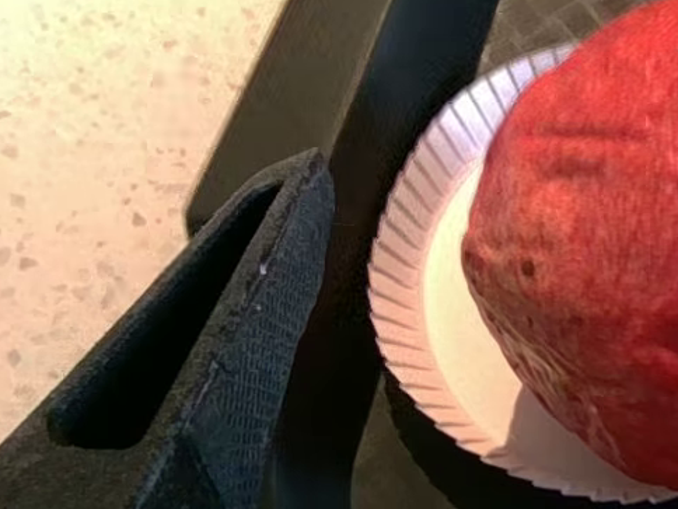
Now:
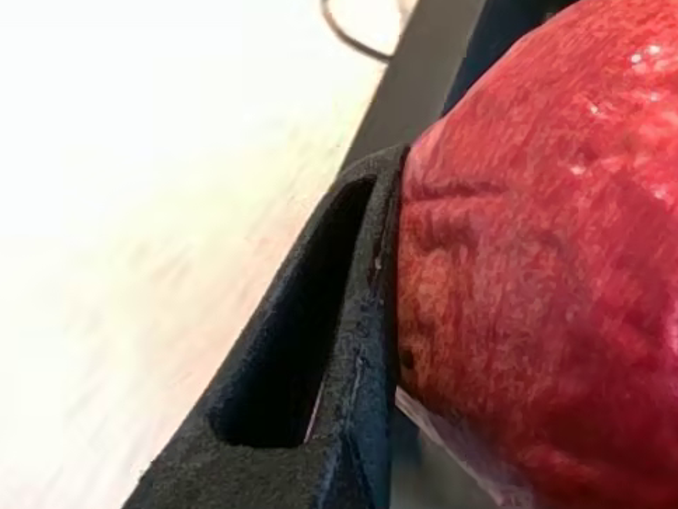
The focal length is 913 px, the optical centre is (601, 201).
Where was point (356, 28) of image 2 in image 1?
out of view
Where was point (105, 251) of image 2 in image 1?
out of view
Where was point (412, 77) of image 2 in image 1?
out of view
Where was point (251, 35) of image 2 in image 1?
out of view
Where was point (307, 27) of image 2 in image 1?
out of view
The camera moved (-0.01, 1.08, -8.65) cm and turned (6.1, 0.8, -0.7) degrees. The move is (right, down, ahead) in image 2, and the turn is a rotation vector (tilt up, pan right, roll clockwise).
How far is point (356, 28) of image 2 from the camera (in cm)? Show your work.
Match in image 1: out of view, so can't triangulate
Depth by eye ≈ 35.9 cm
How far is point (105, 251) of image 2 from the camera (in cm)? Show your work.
Match in image 1: out of view, so can't triangulate
Depth by eye ≈ 30.0 cm
